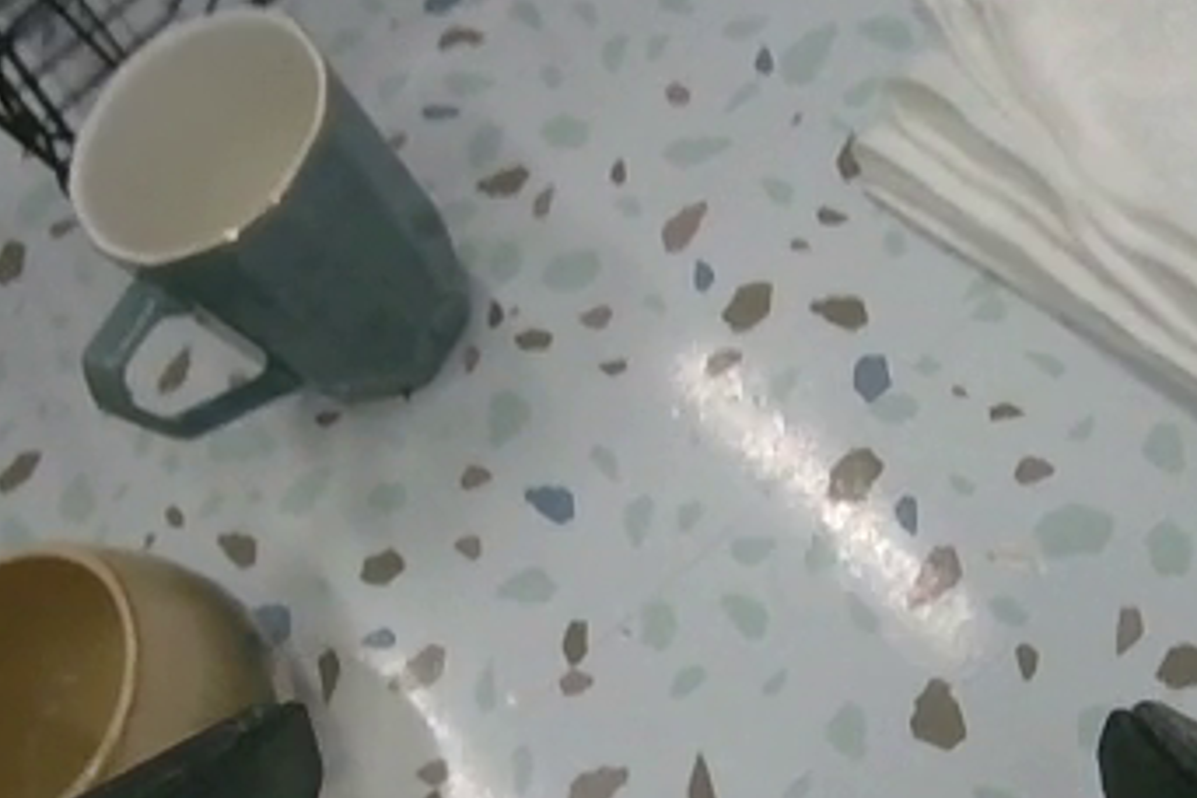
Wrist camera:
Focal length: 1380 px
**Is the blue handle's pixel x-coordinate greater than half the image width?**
No.

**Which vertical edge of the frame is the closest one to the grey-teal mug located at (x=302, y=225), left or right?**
Left.

